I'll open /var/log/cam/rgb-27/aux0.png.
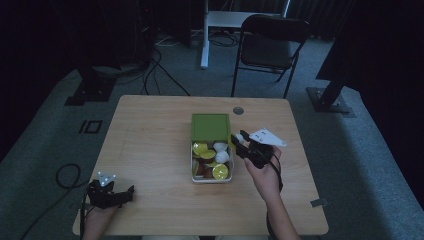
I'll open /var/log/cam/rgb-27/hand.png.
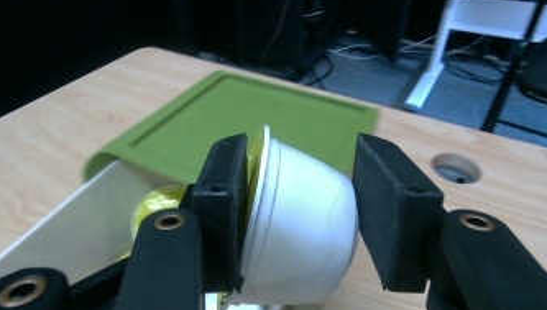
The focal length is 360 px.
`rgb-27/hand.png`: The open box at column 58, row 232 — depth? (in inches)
8 inches
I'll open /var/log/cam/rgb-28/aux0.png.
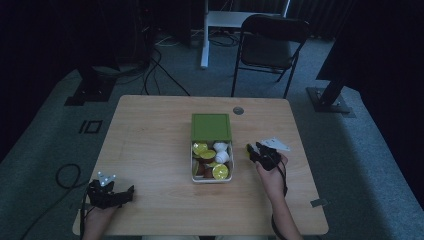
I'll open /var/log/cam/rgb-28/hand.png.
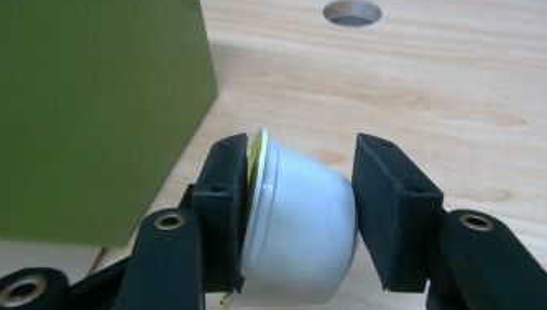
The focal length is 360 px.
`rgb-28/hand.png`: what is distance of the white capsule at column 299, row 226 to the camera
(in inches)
3 inches
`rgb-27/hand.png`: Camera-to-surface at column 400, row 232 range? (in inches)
3 inches
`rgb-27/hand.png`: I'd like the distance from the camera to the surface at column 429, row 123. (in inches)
18 inches
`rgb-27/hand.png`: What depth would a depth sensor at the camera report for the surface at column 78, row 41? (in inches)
42 inches
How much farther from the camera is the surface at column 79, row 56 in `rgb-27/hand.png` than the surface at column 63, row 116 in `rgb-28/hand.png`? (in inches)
38 inches
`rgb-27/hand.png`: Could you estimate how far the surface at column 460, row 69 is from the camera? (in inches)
70 inches
